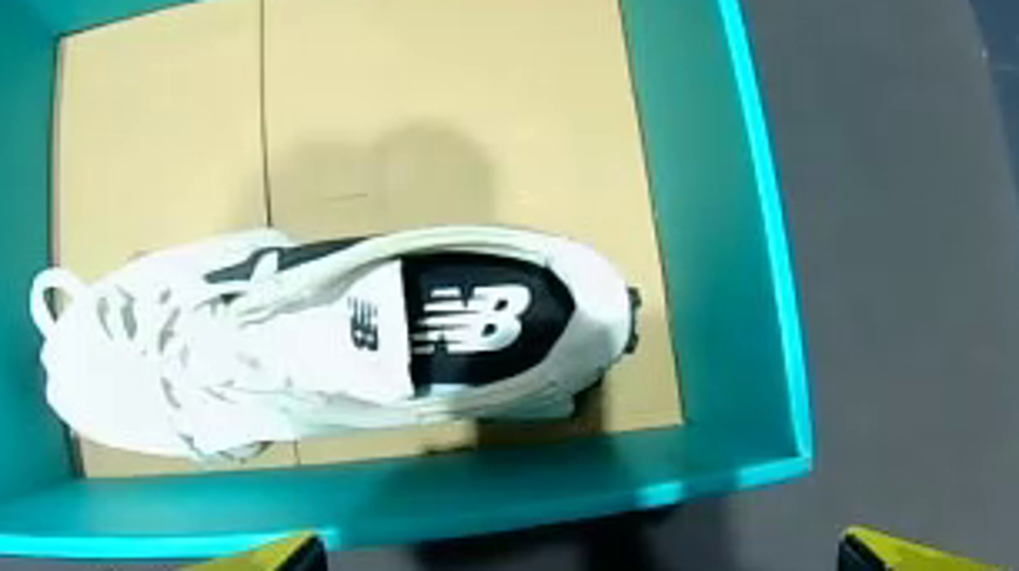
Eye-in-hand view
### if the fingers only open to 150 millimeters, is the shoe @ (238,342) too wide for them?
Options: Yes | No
No

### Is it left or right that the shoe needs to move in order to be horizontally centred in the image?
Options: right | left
right

